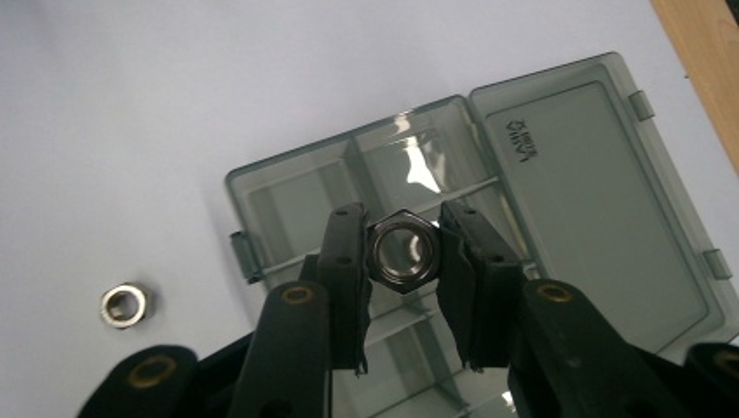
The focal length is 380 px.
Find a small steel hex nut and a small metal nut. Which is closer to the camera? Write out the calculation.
Small steel hex nut: pixel (403, 256), depth ≈ 11.6 cm
Small metal nut: pixel (126, 300), depth ≈ 19.6 cm
Depths: 11.6 < 19.6
Closer to the camera: small steel hex nut
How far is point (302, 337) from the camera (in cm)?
5.9
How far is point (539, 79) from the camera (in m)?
0.242
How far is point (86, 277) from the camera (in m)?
0.196
